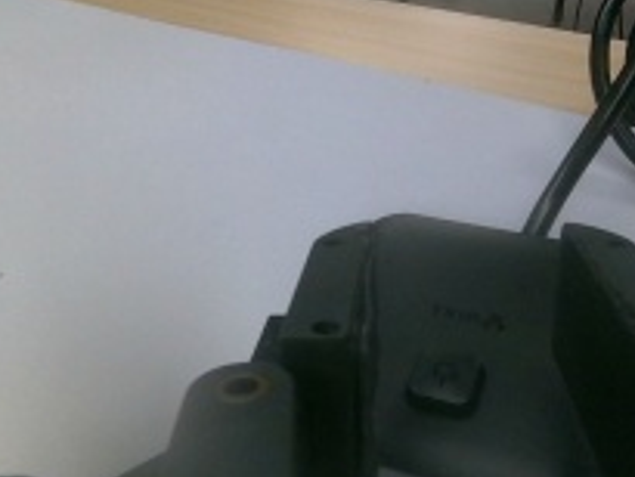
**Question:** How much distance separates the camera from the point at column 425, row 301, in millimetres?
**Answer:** about 132mm

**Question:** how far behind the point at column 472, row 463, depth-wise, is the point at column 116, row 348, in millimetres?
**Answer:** about 106mm

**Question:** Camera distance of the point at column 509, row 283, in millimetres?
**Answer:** about 132mm

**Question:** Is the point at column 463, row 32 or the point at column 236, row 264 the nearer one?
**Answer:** the point at column 236, row 264

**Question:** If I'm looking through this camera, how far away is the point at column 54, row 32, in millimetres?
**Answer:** about 383mm

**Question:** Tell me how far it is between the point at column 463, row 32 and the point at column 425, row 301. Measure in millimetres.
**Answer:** about 267mm

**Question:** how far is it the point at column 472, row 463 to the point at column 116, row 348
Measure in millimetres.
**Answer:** about 137mm

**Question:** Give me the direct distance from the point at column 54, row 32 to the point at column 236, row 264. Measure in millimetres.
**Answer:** about 224mm

